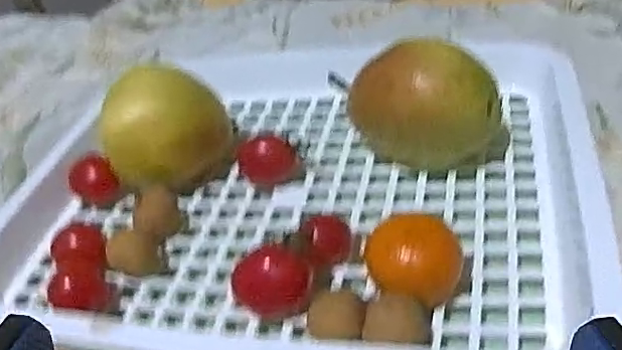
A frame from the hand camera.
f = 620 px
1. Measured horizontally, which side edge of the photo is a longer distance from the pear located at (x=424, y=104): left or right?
left
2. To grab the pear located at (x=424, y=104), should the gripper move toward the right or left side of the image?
right
